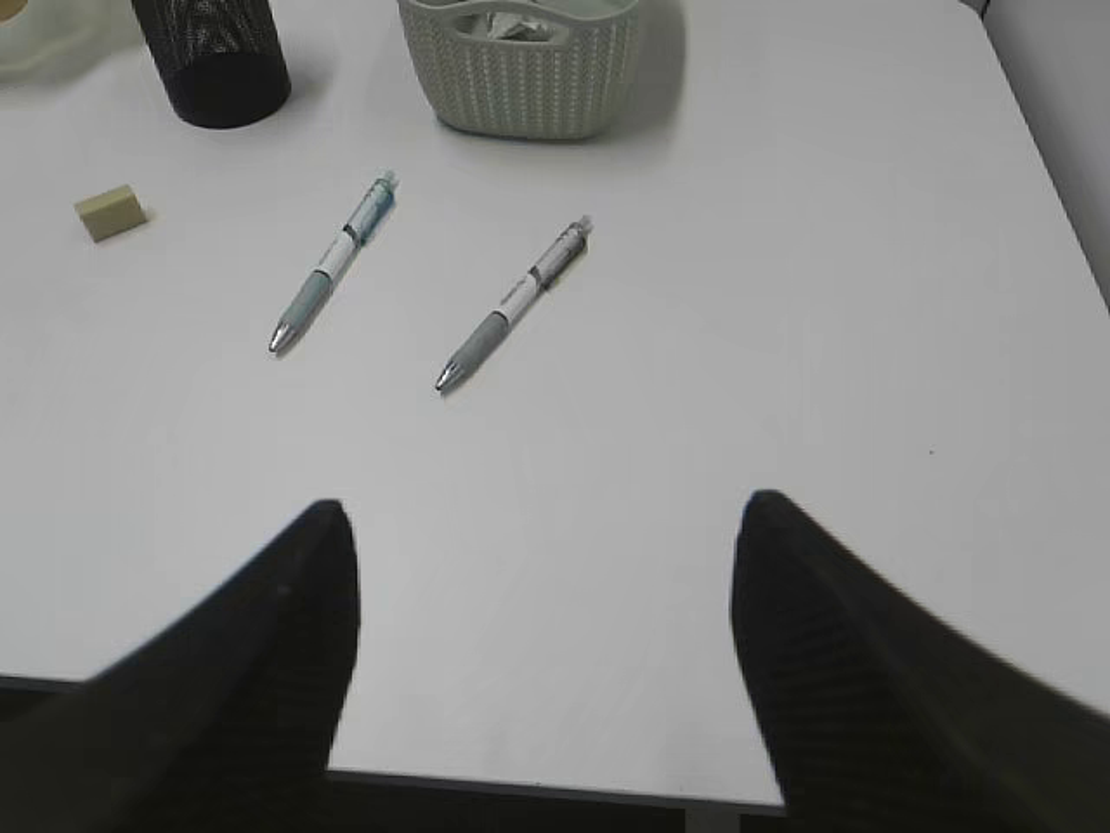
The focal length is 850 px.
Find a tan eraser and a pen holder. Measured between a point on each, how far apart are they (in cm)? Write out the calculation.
Tan eraser: pixel (110, 212), depth ≈ 47.8 cm
Pen holder: pixel (217, 56), depth ≈ 51.5 cm
Gap in the image plane ≈ 11.1 cm
Depth gap = 51.5 - 47.8 = 3.7 cm
Distance = sqrt(gap in the image plane^2 + depth gap^2) = sqrt(11.1^2 + 3.7^2) = 11.7 cm
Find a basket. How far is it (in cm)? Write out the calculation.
Pixel: (561, 87)
Opposite edges: (417, 70), (633, 70)
Apparent size = 633 - 417 = 216 px
Actual size ≈ 13.1 cm
Depth = focal length * actual size / apparent size = 850 * 13.1 / 216 = 51.6 cm
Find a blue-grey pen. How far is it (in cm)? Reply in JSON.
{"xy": [318, 287], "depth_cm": 45.2}
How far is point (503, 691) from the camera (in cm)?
33.0
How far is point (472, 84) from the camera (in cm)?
50.8
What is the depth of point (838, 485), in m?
0.387
